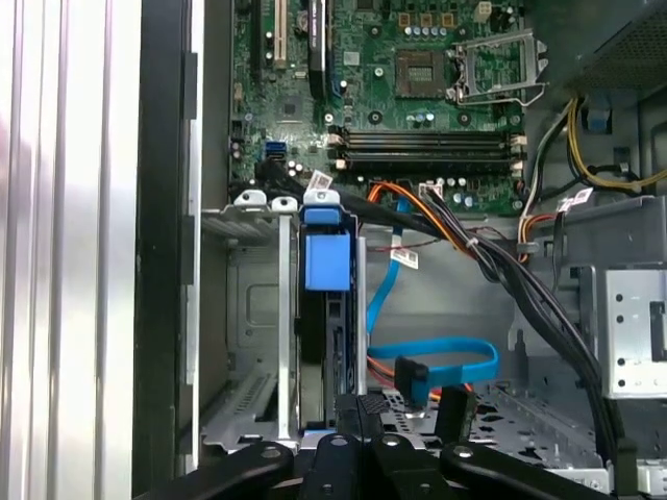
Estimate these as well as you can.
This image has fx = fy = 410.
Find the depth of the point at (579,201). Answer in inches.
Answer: Close to 10.5 inches.
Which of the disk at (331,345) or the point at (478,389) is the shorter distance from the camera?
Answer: I'd say the disk at (331,345).
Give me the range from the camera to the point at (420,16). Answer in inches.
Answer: Somewhere near 13.6 inches.
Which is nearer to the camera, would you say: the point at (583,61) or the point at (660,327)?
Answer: It looks like the point at (660,327) is nearer.
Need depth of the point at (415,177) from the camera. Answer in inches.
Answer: I'd say 13.3 inches.
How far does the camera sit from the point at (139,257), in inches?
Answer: Somewhere near 7.1 inches.
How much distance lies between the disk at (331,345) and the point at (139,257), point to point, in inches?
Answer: approx 3.8 inches
